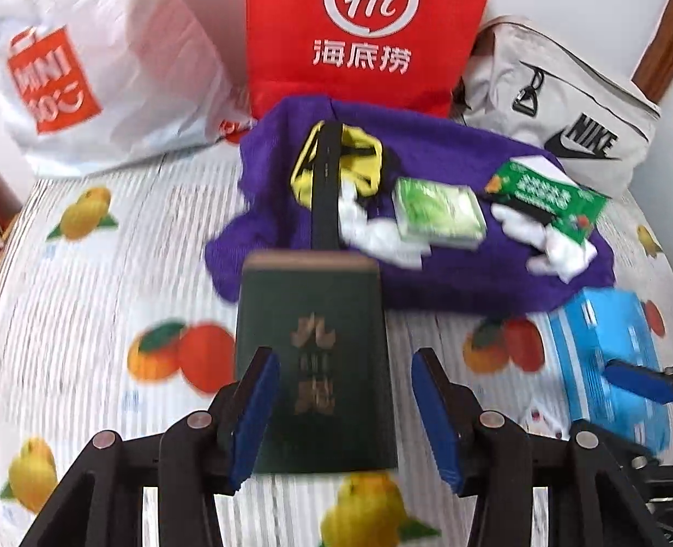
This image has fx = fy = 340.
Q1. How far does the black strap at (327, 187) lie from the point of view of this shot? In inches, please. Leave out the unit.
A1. 9.9

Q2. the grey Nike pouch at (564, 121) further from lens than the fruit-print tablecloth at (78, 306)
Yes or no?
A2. yes

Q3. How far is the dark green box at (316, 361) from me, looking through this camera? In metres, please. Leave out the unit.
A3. 0.157

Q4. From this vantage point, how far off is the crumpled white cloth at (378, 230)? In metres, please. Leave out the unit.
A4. 0.257

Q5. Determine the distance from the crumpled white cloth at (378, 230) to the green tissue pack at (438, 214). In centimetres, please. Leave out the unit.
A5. 5.3

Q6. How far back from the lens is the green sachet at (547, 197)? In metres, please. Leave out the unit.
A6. 0.266

